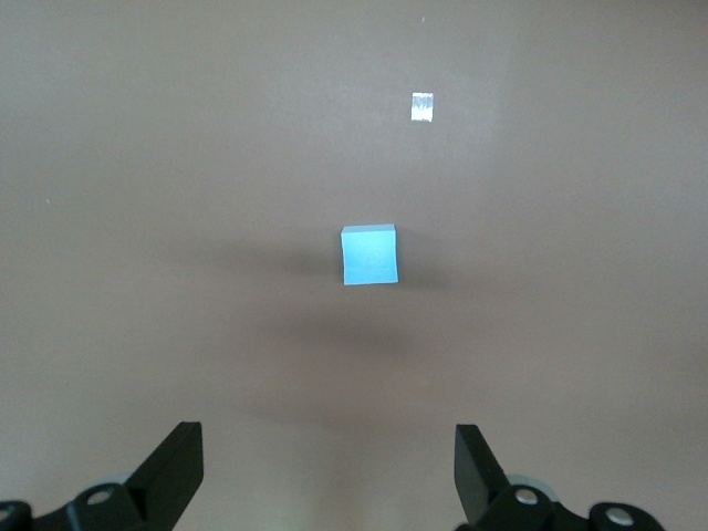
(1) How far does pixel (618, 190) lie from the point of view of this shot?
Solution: In this image, the depth of pixel (618, 190) is roughly 50.9 centimeters.
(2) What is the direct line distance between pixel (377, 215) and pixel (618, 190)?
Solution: In the real scene, pixel (377, 215) and pixel (618, 190) are separated by 29.0 centimeters, point to point.
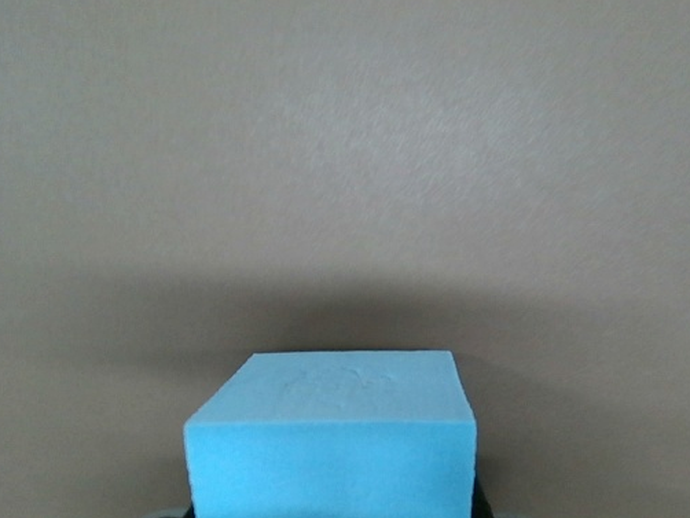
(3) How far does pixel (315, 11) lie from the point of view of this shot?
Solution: In this image, the depth of pixel (315, 11) is roughly 15.1 centimeters.
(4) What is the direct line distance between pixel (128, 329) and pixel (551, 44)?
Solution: In the real scene, pixel (128, 329) and pixel (551, 44) are separated by 14.8 centimeters, point to point.
